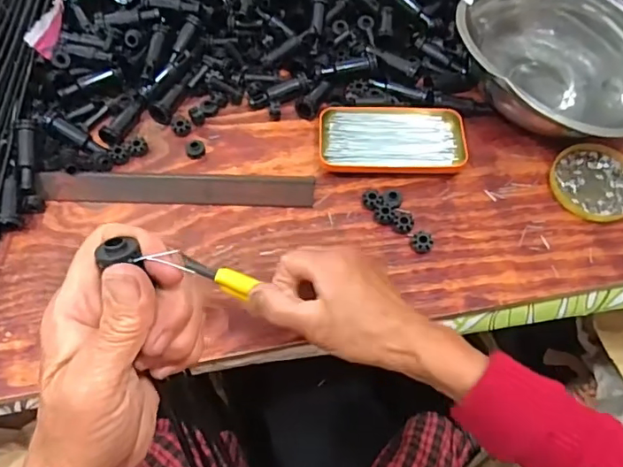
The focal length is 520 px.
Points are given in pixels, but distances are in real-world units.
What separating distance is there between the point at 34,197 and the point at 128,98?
145 mm

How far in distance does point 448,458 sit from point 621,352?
298 mm

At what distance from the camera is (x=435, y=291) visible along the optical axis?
1.521ft

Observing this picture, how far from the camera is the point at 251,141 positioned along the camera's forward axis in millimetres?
546

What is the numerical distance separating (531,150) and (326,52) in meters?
0.24

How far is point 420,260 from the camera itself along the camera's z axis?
1.582ft

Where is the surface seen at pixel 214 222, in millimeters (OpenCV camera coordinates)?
(-92, -10, 495)

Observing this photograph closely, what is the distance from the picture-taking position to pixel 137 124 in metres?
0.55

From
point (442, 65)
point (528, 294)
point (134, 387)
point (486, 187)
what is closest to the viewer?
point (134, 387)

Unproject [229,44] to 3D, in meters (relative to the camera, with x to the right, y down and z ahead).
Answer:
(-0.090, -0.207, 0.572)

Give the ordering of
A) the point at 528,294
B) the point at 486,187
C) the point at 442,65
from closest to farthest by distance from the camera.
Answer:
the point at 528,294 → the point at 486,187 → the point at 442,65

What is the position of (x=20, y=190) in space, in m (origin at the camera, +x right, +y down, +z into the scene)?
(-0.269, -0.040, 0.484)

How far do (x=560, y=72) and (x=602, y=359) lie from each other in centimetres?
41.1

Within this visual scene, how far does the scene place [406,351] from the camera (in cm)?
34.1

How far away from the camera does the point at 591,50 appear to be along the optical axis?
1.877 ft

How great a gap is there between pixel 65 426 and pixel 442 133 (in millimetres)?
442

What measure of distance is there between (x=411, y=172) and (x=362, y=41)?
0.595 feet

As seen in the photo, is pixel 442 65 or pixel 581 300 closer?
pixel 581 300

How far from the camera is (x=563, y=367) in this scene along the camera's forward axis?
3.008ft

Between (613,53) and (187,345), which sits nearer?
(187,345)

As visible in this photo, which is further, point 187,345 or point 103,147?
point 103,147

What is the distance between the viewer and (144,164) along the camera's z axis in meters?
0.53

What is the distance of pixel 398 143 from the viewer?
21.38 inches
